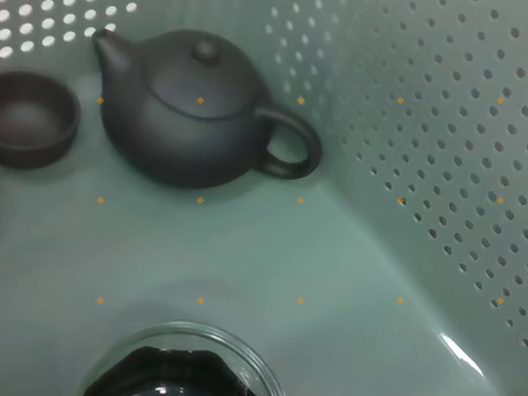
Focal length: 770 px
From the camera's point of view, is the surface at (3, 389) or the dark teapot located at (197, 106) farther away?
the dark teapot located at (197, 106)
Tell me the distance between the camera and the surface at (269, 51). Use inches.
15.3 inches
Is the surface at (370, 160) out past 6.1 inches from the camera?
yes
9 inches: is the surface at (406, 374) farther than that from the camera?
yes
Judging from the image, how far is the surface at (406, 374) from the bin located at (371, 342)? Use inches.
0.8 inches
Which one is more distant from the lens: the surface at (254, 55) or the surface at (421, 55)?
the surface at (254, 55)
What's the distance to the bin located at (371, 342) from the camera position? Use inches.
13.5 inches
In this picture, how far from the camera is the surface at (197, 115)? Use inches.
13.5 inches
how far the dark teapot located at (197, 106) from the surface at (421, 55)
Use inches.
3.9 inches
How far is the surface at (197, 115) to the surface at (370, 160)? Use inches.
3.3 inches
